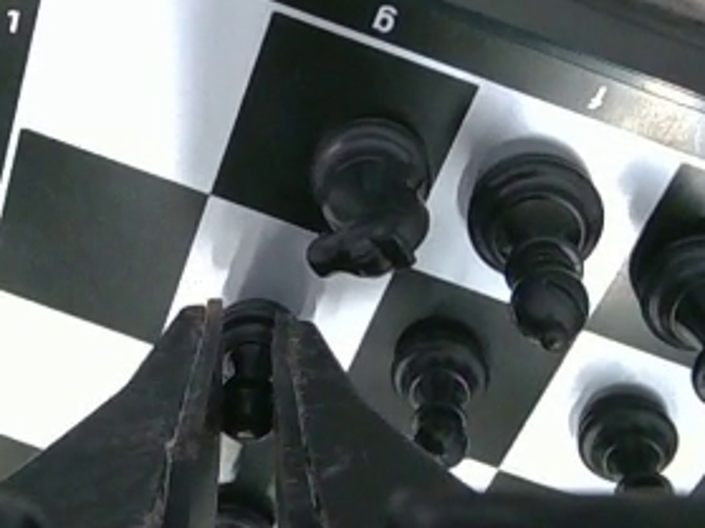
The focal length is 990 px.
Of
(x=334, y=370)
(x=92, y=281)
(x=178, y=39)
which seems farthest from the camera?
(x=92, y=281)

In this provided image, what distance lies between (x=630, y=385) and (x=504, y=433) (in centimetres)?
2.2

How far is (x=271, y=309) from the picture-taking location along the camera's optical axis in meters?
0.158

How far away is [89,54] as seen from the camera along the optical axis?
0.471 ft

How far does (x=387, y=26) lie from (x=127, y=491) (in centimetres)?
8.2

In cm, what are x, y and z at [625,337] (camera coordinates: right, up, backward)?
(4.3, -1.1, -16.2)

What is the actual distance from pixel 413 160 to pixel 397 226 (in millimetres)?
20

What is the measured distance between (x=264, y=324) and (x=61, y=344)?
0.043 metres

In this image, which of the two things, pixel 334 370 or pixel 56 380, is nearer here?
pixel 334 370

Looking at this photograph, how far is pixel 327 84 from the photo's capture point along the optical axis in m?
0.144

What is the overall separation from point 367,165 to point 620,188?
0.127 feet

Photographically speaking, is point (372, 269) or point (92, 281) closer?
point (372, 269)

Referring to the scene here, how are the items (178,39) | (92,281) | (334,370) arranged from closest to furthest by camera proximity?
(334,370), (178,39), (92,281)

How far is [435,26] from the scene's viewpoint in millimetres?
139

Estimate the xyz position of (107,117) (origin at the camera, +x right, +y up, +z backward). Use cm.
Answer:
(-3.8, 2.3, -14.9)

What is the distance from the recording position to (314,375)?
11.6 cm

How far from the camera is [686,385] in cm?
16.6

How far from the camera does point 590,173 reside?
148 mm

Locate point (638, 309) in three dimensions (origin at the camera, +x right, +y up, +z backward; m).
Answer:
(0.044, -0.007, -0.160)

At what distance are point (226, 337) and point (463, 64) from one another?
2.08 inches

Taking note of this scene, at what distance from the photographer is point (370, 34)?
140 mm

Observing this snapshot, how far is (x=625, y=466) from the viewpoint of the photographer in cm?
16.1
